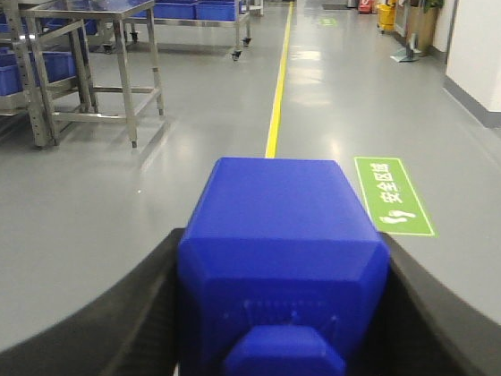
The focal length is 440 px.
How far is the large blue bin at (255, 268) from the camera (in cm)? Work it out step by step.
Real span ≈ 4.4 cm
Edge pixels: (178, 270), (387, 266)
Apparent span = √((387 - 178)² + (270 - 266)²) = 209 px
Depth = focal length × real span / apparent span = 440 × 4.4 / 209 = 9.3 cm
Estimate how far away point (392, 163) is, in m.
2.52
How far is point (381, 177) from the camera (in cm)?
236.7
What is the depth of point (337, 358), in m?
0.08
